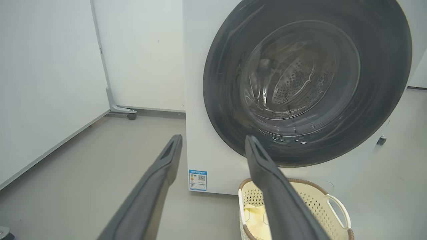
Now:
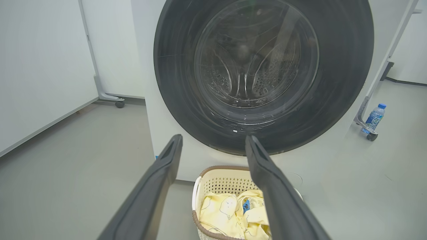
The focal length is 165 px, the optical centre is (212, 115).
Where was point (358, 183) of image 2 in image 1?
[378, 186]
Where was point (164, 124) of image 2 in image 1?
[204, 139]
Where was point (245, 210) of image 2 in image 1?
hidden
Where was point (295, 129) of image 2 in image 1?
[335, 140]
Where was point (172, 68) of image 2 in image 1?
[220, 85]
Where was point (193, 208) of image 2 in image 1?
[243, 223]
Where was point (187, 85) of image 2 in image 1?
[232, 101]
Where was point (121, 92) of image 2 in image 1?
[133, 104]
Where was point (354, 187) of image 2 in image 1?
[375, 190]
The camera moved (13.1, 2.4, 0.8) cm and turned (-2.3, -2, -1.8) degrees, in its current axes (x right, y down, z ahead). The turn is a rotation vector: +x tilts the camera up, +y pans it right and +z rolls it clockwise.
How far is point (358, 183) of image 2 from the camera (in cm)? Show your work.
Same point in image 1: (378, 186)
Lens distortion: too large to triangulate
Depth by eye ≈ 67.8 cm
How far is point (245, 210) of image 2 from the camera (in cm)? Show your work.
Same point in image 1: hidden, so can't triangulate
Depth by eye ≈ 48.8 cm
